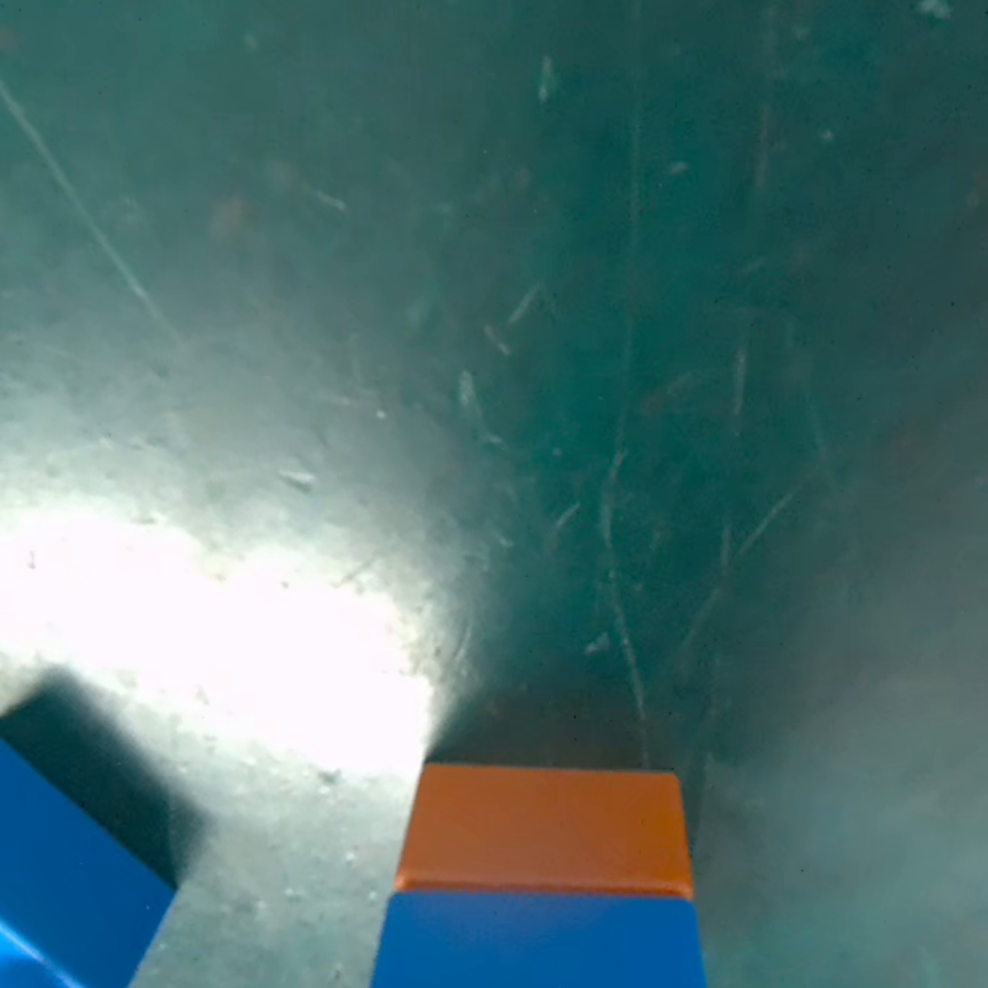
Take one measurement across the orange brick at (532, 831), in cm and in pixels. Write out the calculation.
Real span ≈ 3.1 cm
Edge pixels: (408, 828), (686, 835)
Span in the image = √((686 - 408)² + (835 - 828)²) = 278 px
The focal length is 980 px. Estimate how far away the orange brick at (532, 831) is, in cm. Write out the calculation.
Depth = focal length · real span / span in the image = 980 · 3.1 / 278 = 10.9 cm
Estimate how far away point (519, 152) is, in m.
0.097
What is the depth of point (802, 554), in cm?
11.1
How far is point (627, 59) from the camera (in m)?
0.094
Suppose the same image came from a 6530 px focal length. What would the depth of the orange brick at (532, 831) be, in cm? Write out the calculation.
Depth = focal length · real span / span in the image = 6530 · 3.1 / 278 = 72.8 cm
